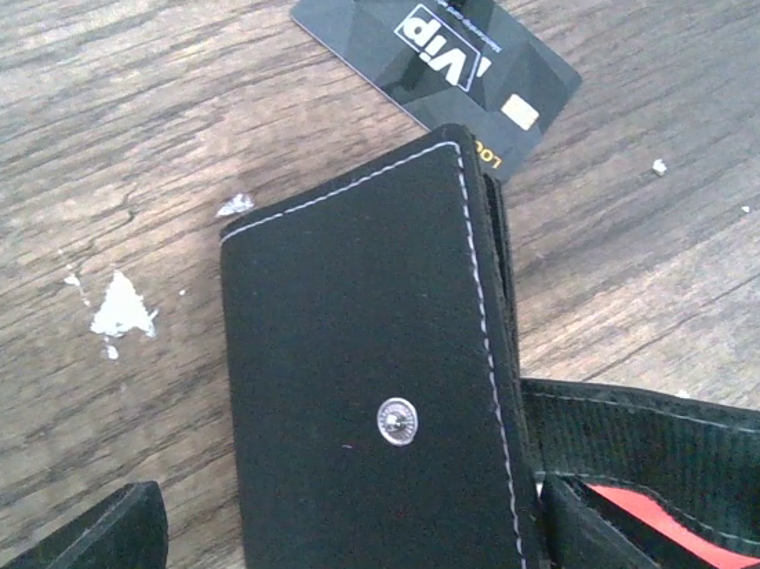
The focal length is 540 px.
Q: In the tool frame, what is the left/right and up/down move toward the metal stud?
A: 0.008 metres to the right, 0.012 metres up
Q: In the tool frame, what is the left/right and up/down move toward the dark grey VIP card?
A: 0.027 metres to the right, 0.079 metres up
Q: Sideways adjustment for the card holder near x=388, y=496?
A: 0.007 metres to the right
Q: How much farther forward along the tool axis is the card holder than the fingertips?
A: 0.006 metres
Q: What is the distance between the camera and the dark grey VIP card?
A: 0.173 metres
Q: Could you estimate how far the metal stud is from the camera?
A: 0.101 metres
